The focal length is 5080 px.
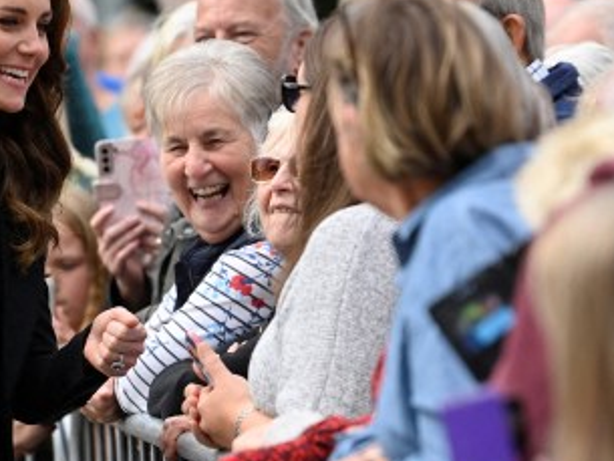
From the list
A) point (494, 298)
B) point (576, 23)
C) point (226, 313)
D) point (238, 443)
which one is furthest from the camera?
point (576, 23)

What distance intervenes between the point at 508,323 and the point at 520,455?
0.43 meters

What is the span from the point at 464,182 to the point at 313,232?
6.06ft

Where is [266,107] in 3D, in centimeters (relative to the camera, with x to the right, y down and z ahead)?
(-10, -29, 1217)

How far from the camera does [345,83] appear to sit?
24.8 feet

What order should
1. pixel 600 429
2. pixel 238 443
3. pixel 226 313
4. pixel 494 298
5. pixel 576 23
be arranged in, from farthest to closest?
pixel 576 23
pixel 226 313
pixel 238 443
pixel 494 298
pixel 600 429

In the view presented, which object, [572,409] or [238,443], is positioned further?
[238,443]

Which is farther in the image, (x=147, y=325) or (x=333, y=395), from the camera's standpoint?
(x=147, y=325)

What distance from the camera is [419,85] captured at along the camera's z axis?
7322 millimetres

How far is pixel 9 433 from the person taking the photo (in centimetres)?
1110

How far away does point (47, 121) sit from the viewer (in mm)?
11452

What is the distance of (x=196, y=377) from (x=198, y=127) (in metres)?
1.46

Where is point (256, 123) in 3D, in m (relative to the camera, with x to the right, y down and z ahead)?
(-0.12, -0.25, 12.13)

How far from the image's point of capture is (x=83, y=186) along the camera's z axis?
1498 centimetres

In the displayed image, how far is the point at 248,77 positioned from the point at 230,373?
2.14 meters

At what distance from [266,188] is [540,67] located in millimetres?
728

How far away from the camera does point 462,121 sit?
7.32m

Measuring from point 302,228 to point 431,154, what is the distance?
2.19m

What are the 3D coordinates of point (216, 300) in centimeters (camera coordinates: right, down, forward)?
(-20, 15, 1097)

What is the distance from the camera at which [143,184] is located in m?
13.3

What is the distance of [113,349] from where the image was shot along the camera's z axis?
10700mm

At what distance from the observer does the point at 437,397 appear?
23.1 feet

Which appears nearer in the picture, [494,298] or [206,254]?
[494,298]
